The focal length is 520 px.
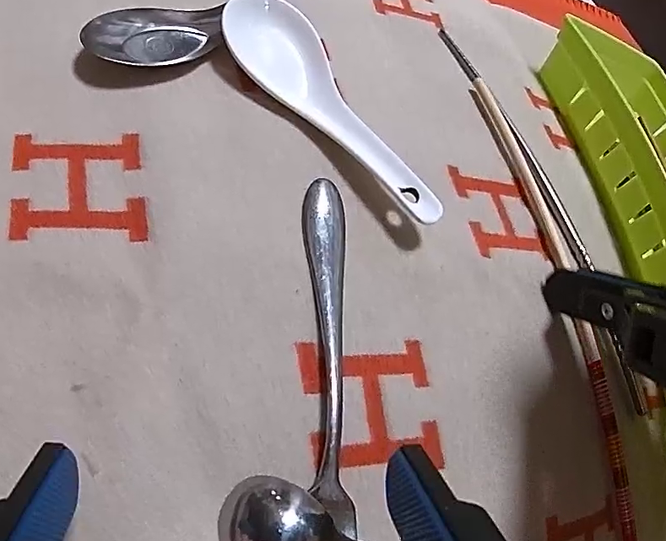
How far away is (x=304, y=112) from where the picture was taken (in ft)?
0.642

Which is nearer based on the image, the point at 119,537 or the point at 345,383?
the point at 119,537

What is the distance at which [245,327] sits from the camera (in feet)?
0.509

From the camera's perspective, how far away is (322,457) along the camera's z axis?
14.7cm

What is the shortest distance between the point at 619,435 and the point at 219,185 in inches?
7.81

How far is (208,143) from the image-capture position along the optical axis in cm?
18.1

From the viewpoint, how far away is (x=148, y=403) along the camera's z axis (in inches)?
5.29

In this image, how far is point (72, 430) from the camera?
0.402 feet

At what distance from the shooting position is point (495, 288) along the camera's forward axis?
20.2 cm

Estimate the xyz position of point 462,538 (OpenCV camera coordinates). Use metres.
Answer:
(0.025, 0.046, 0.080)

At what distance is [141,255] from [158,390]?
0.043 meters

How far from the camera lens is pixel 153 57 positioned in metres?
0.180

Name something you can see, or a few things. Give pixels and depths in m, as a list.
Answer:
- white ceramic spoon [297,68]: 0.203 m
- fork [327,297]: 0.169 m
- large metal spoon [143,39]: 0.181 m
- small metal spoon [268,523]: 0.130 m

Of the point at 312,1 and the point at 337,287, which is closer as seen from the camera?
the point at 337,287

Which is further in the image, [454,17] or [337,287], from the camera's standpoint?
[454,17]

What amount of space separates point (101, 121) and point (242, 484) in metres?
0.133

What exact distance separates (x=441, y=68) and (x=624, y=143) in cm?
10.8

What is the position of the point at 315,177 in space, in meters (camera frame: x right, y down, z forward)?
(-0.006, -0.034, 0.191)
